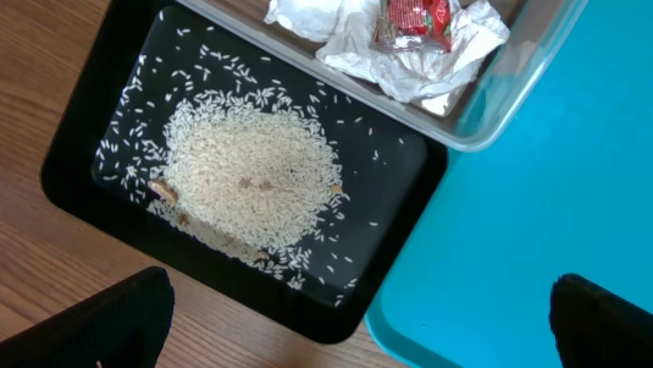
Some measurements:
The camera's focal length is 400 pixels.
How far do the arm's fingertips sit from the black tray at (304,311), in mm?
about 261 millimeters

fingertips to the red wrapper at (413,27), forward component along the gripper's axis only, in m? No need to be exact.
about 0.20 meters

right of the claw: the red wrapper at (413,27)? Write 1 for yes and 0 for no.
1

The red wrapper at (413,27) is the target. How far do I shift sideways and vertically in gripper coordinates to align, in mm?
right by 33 millimeters and up by 29 millimeters

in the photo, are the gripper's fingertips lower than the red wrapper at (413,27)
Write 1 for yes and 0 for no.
1

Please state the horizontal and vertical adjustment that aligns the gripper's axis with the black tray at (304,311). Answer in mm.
left by 49 millimeters and down by 195 millimeters

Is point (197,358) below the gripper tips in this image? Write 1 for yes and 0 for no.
1

